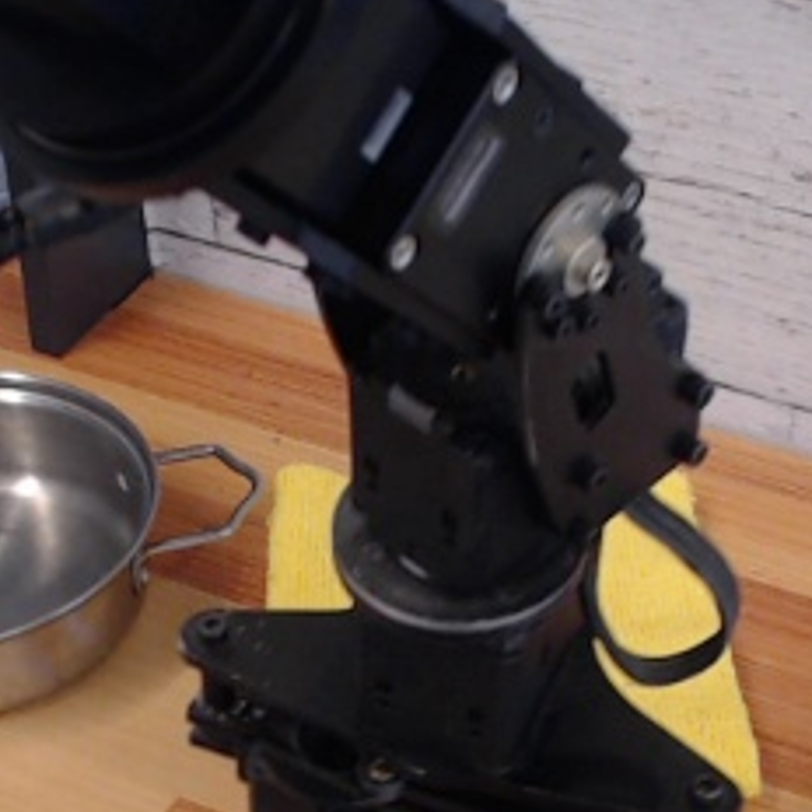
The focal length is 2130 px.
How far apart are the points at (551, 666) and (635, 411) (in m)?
0.067
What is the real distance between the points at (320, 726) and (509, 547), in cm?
6.5
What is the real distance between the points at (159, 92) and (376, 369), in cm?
10.3
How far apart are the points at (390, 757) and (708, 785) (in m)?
0.054
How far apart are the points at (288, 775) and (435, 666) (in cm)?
4.8
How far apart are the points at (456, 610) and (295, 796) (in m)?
0.070
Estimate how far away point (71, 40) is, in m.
0.202
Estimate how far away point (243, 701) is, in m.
0.389
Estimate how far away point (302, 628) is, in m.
0.376
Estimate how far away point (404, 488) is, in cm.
31.3
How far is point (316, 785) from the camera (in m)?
0.377
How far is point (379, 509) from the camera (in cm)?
32.1
